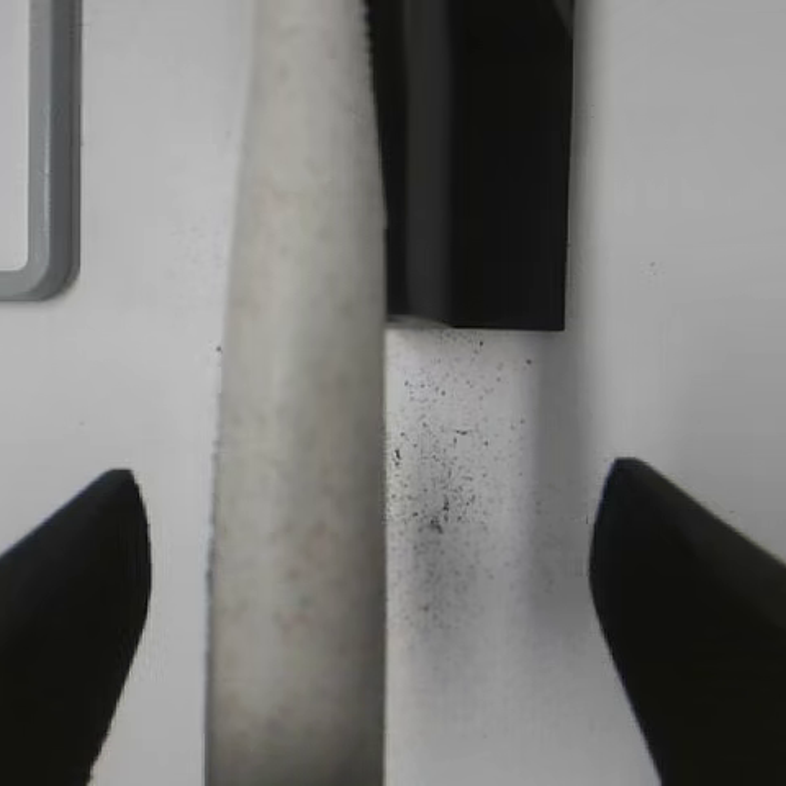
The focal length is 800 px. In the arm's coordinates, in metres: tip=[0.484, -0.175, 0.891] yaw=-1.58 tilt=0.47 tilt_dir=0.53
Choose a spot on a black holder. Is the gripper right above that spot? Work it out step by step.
Black holder: pixel (478, 164)
Going straight down, the gripper lands at: (373, 531)
Error right in the picture ≈ 0.005 m
Error up in the picture ≈ 0.075 m
Picture right, in the arm's axes = (cos(yaw), sin(yaw)) = (cos(-1.58), sin(-1.58)) = (-0.009, -1.000)
Picture up, in the arm's axes = (-sin(yaw), cos(yaw)) = (1.000, -0.009)
Move = error right * picture right + error up * picture up = 0.005 * (-0.009, -1.000) + 0.075 * (1.000, -0.009) = (0.075, -0.006) m
Goal = tip + move = (0.484, -0.175) + (0.075, -0.006) = (0.559, -0.181) m
Distance to move = sqrt(0.075^2 + (-0.006)^2) = 0.075 m
Lined up (within 0.02 m)? 0.075 >= 0.02, so no
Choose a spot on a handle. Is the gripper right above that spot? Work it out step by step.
Handle: pixel (300, 408)
Going straight down, the gripper lands at: (373, 531)
Error right in the picture ≈ 0.002 m
Error up in the picture ≈ 0.022 m
Picture right, in the arm's axes = (cos(yaw), sin(yaw)) = (cos(-1.58), sin(-1.58)) = (-0.009, -1.000)
Picture up, in the arm's axes = (-sin(yaw), cos(yaw)) = (1.000, -0.009)
Move = error right * picture right + error up * picture up = 0.002 * (-0.009, -1.000) + 0.022 * (1.000, -0.009) = (0.022, -0.002) m
Goal = tip + move = (0.484, -0.175) + (0.022, -0.002) = (0.506, -0.177) m
Distance to move = sqrt(0.022^2 + (-0.002)^2) = 0.022 m
Lined up (within 0.02 m)? 0.022 >= 0.02, so no
